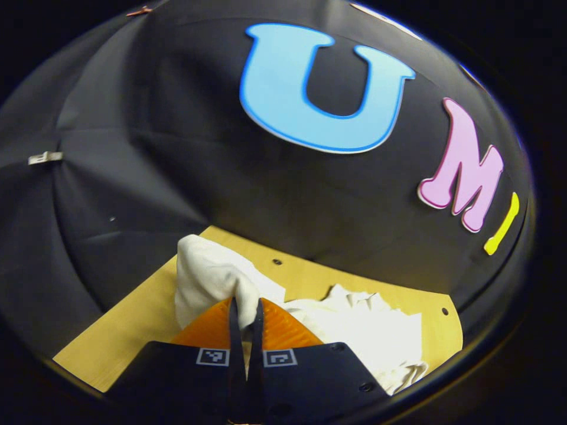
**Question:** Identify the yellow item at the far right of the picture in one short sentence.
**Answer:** It is a yellow letter I on the black backdrop.

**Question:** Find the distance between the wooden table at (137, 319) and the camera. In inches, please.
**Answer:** 7.8 inches

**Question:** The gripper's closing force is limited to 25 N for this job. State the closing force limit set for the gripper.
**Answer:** The closing force limit is 25 N.

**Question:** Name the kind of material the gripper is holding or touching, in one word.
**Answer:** Fabric

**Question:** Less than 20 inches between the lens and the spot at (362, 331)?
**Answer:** Yes

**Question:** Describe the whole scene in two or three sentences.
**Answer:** A gripper with orange fingers reaches over a pale wooden table with white cloth on it. Behind the table is a black backdrop decorated with large colorful letters.

